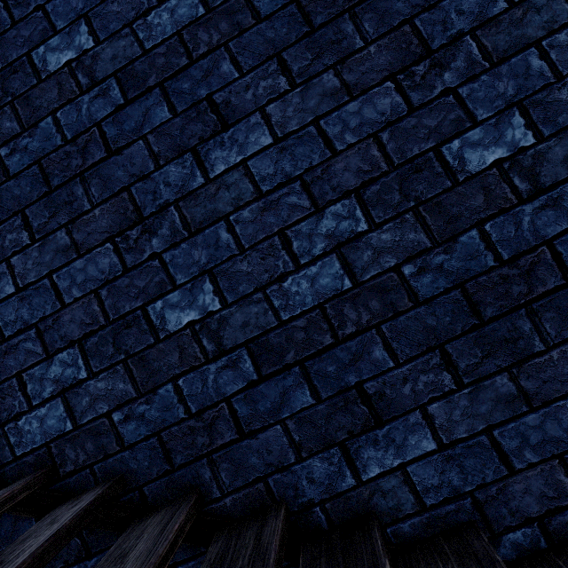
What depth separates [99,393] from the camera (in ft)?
4.50

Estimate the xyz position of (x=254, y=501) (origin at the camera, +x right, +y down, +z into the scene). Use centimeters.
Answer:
(-13, 96, 125)

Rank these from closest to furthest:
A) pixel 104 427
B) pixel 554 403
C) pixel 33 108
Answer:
pixel 554 403, pixel 104 427, pixel 33 108

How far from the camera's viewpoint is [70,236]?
56.1 inches

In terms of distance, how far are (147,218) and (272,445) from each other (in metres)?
1.20

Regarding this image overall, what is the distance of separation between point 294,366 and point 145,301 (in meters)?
0.77

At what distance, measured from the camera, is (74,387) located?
139 centimetres

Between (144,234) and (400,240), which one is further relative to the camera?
(144,234)

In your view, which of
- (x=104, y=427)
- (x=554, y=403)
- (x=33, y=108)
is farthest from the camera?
(x=33, y=108)

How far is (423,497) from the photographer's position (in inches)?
45.9

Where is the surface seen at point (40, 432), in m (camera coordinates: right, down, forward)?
(-1.20, 0.73, 1.40)

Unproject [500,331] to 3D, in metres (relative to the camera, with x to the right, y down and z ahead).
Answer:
(0.88, 0.19, 1.16)

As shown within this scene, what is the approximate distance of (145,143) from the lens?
1.39 m

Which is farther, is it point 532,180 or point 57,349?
point 57,349

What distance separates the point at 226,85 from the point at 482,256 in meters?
1.39

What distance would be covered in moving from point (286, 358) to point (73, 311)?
3.54ft

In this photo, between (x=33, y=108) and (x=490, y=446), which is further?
(x=33, y=108)

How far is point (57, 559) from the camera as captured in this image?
1362mm

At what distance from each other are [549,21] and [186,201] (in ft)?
5.65

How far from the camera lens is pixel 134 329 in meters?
1.36

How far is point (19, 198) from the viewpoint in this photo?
1473 millimetres

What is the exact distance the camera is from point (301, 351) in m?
1.25

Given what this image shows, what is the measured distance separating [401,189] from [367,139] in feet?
0.88
